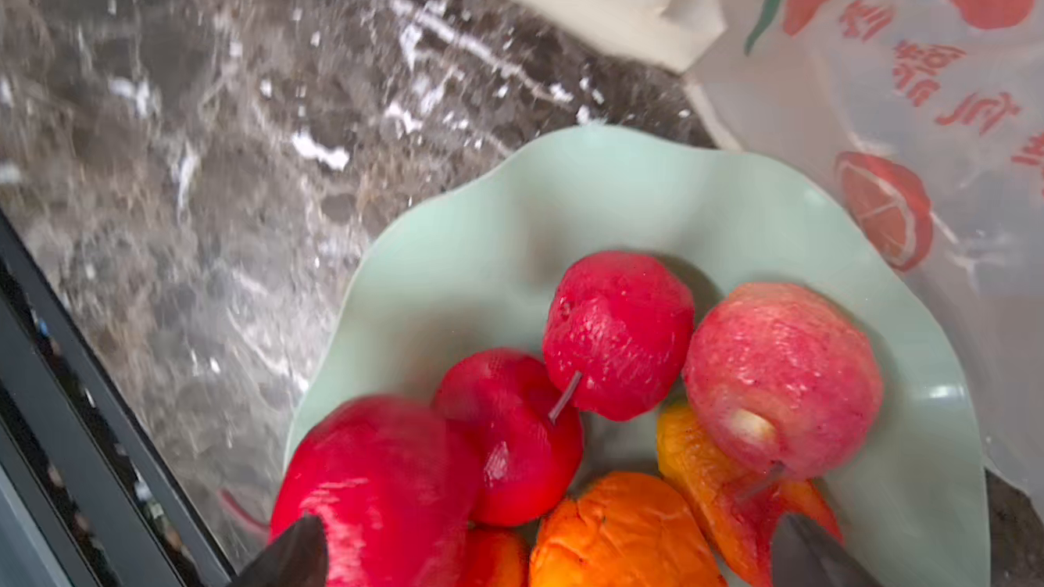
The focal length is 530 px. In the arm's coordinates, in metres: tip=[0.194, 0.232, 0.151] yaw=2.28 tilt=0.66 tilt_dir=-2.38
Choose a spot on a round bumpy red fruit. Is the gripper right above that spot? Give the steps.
Round bumpy red fruit: pixel (494, 396)
Spot straight below the gripper: (558, 447)
Gap right in the image ≈ -0.023 m
Gap up in the image ≈ 0.016 m
Image right, in the arm's axes = (cos(yaw), sin(yaw)) = (cos(2.28), sin(2.28)) = (-0.651, 0.759)
Image up, in the arm's axes = (-sin(yaw), cos(yaw)) = (-0.759, -0.651)
Move = gap right · image right + gap up · image up = -0.023 · (-0.651, 0.759) + 0.016 · (-0.759, -0.651) = (0.003, -0.028) m
New position = tip + move = (0.194, 0.232) + (0.003, -0.028) = (0.197, 0.204) m
Distance to move = √(0.003² + (-0.028)²) = 0.028 m
Lined up (within 0.02 m)? 0.028 ≥ 0.02, so no
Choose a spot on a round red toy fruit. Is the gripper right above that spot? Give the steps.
Round red toy fruit: pixel (781, 367)
Spot straight below the gripper: (558, 447)
Gap right in the image ≈ 0.066 m
Gap up in the image ≈ 0.026 m
Image right, in the arm's axes = (cos(yaw), sin(yaw)) = (cos(2.28), sin(2.28)) = (-0.651, 0.759)
Image up, in the arm's axes = (-sin(yaw), cos(yaw)) = (-0.759, -0.651)
Move = gap right · image right + gap up · image up = 0.066 · (-0.651, 0.759) + 0.026 · (-0.759, -0.651) = (-0.063, 0.033) m
New position = tip + move = (0.194, 0.232) + (-0.063, 0.033) = (0.131, 0.265) m
Distance to move = √((-0.063)² + 0.033²) = 0.071 m
Lined up (within 0.02 m)? 0.071 ≥ 0.02, so no
